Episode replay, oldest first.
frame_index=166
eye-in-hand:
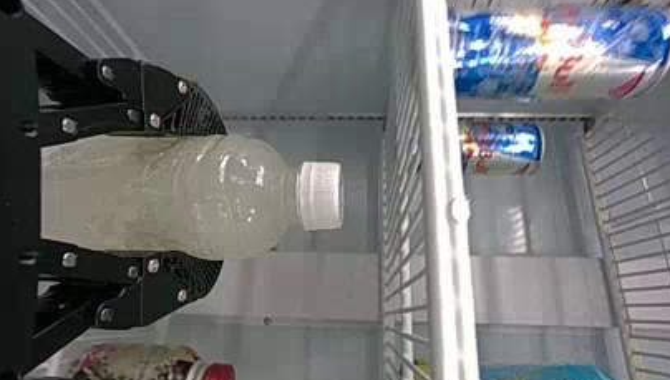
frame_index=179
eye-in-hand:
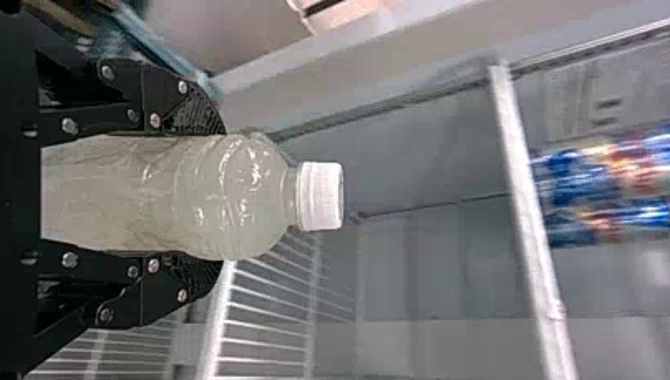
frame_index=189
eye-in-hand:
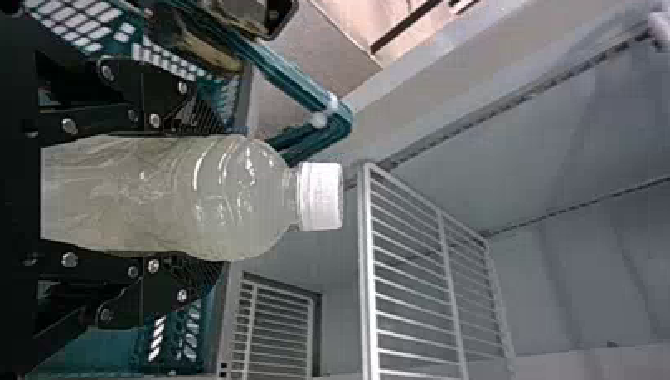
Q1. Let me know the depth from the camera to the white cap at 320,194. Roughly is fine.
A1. 16 centimetres

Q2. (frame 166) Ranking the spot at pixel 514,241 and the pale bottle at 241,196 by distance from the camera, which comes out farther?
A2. The spot at pixel 514,241

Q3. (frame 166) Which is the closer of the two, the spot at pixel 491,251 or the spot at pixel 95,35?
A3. The spot at pixel 95,35

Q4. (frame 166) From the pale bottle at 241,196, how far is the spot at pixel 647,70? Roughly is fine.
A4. 23 centimetres

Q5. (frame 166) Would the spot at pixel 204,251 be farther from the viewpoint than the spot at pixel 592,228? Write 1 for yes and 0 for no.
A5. 0

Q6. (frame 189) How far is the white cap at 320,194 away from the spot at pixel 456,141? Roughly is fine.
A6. 30 centimetres

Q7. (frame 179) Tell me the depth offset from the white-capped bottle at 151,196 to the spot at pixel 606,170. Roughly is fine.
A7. 12 centimetres

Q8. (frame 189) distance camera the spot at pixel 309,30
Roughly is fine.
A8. 113 centimetres

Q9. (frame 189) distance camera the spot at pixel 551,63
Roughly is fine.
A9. 31 centimetres

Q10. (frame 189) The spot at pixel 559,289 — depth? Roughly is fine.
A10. 53 centimetres

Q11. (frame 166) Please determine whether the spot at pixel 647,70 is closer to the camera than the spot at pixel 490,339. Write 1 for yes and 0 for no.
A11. 1

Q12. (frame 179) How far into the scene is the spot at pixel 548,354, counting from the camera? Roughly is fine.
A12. 21 centimetres

